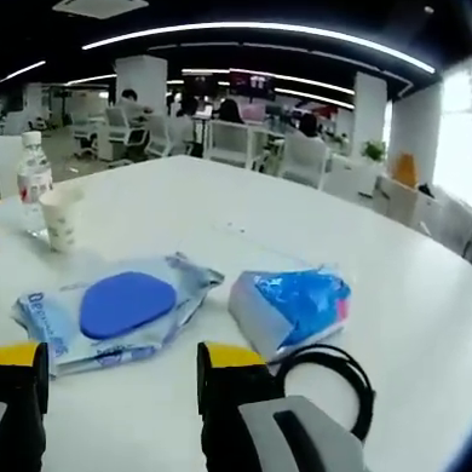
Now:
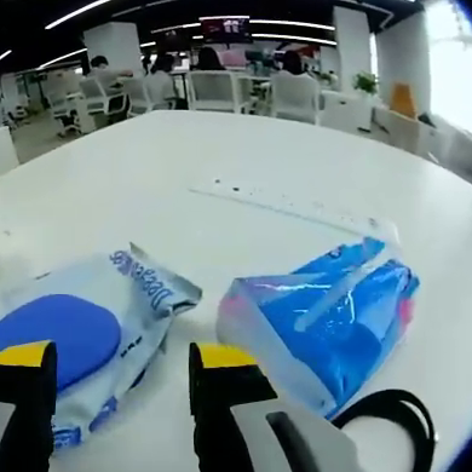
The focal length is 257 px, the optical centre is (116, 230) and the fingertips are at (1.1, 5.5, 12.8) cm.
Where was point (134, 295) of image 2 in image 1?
[183, 278]
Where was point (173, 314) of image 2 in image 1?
[209, 286]
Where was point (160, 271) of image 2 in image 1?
[198, 266]
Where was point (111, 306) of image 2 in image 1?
[170, 282]
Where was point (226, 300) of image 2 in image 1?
[237, 284]
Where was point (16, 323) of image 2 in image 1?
[107, 286]
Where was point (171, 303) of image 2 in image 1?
[208, 280]
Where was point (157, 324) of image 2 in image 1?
[200, 291]
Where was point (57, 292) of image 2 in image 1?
[134, 270]
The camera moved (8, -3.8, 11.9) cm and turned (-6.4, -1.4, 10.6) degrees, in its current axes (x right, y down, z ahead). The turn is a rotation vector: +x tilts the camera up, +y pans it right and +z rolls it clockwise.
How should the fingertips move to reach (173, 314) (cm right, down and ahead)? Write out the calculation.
In image 1: (209, 286)
Lens distortion: small
Corrected for the turn = (209, 286) rotated by (6.4, 1.4, -10.6) degrees = (221, 239)
Shift in y = 239 - 314 = -75 px
Pixels from centre = 239 - 230 = 9 px
Depth = (focal length · move down - pixels from centre · move ahead) / shift = (257 · (-3.8) - 9 · 11.9) / (-75) = (-976.6 - 107.1) / (-75) = -1083.7 / (-75) = 14.4 cm
Right of the camera ≈ 3.4 cm
Down from the camera ≈ 4.9 cm
From the fingertips = (right, down, depth) - fingertips = (3.4, 4.9, 14.4) - (1.1, 5.5, 12.8) = (2.3, -0.6, 1.6) cm
If I closed now, would that point be between the fingertips? no
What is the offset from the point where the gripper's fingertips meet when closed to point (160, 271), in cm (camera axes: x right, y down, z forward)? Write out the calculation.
In image 1: (198, 266)
Lens distortion: small
Corrected for the turn = (198, 266) rotated by (6.4, 1.4, -10.6) degrees = (207, 221)
Shift in y = 221 - 271 = -50 px
Pixels from centre = 221 - 230 = -9 px
Depth = (focal length · move down - pixels from centre · move ahead) / shift = (257 · (-3.8) - (-9) · 11.9) / (-50) = (-976.6 - (-107.1)) / (-50) = -869.5 / (-50) = 17.4 cm
Right of the camera = (x - centre x) · depth / focal length = (160 - 116) · 17.4 / 257 = 3.0 cm
Down from the camera = (y - centre y) · depth / focal length = (271 - 230) · 17.4 / 257 = 2.8 cm
From the fingertips = (right, down, depth) - fingertips = (3.0, 2.8, 17.4) - (1.1, 5.5, 12.8) = (1.9, -2.7, 4.6) cm
If I closed now, would that point be between the fingertips? no
